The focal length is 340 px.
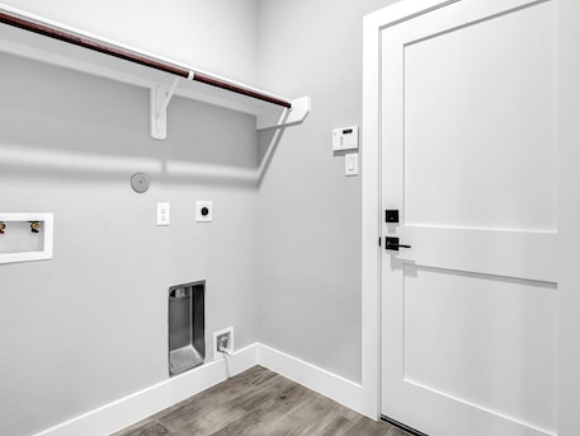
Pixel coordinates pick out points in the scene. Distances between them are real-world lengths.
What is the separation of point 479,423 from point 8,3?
8.59 ft

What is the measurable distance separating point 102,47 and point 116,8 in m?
0.48

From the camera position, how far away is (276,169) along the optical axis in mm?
2243

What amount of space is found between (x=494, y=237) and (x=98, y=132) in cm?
180

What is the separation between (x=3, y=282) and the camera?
4.06 ft

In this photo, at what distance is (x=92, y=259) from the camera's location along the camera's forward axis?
1.49 metres

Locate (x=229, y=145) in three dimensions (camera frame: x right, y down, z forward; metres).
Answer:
(-0.40, -0.47, 2.12)

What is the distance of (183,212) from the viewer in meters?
1.87

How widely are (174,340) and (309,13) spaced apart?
211 cm

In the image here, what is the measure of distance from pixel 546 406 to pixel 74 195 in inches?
82.9

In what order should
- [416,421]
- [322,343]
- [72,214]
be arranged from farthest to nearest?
[322,343]
[416,421]
[72,214]

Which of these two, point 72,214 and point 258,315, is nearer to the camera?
point 72,214

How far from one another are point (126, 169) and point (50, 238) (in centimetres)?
46

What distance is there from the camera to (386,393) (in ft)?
6.02

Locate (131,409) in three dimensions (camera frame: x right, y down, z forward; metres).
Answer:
(-0.79, 0.95, 1.66)

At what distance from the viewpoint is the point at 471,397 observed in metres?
1.62

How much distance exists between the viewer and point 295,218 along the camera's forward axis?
7.11 feet

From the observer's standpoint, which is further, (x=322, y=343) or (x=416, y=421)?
(x=322, y=343)

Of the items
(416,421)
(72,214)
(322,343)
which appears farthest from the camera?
(322,343)

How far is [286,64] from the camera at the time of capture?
7.10 feet

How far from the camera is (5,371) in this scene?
1.26 metres

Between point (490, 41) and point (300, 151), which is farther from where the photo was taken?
point (300, 151)

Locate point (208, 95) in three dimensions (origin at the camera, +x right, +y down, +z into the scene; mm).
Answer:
(-482, -715, 1915)
